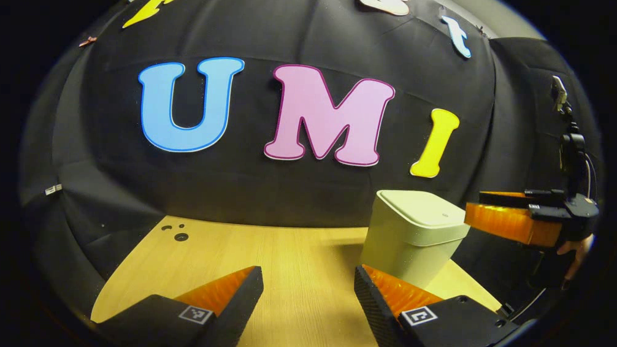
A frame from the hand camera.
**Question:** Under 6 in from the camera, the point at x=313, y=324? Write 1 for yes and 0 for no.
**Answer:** 0

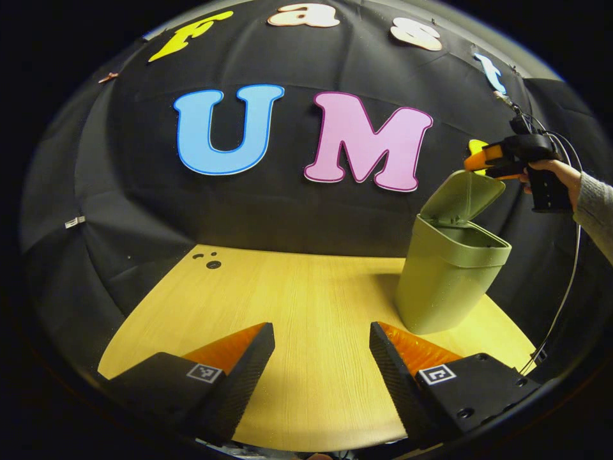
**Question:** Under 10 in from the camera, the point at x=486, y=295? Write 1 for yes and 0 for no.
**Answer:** 0

